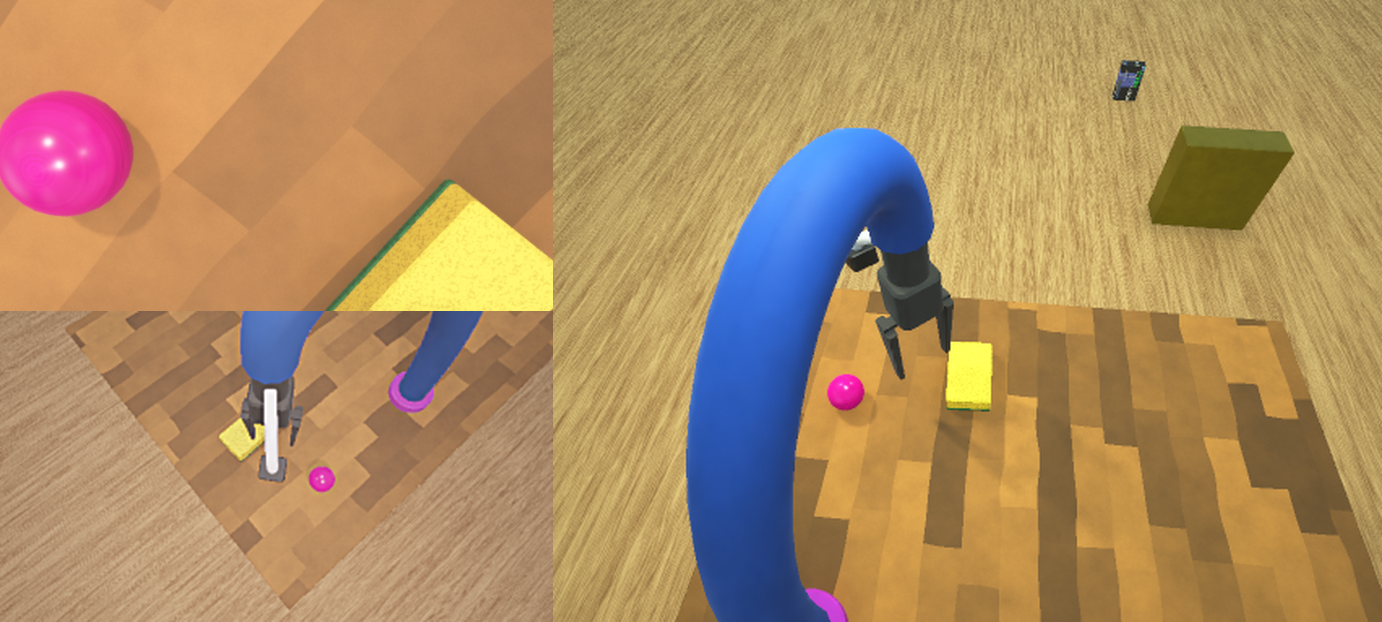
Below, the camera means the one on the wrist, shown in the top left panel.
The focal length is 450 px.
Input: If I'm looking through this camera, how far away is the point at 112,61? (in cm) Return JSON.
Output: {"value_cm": 19.3}
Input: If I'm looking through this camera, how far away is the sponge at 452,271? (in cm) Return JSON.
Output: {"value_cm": 18.5}
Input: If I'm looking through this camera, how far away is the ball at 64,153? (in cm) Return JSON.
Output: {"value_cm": 15.4}
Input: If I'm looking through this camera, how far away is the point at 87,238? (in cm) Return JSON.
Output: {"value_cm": 21.4}
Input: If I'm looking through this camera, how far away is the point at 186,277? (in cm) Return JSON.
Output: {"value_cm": 22.0}
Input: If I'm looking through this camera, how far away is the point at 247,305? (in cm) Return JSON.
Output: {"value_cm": 22.4}
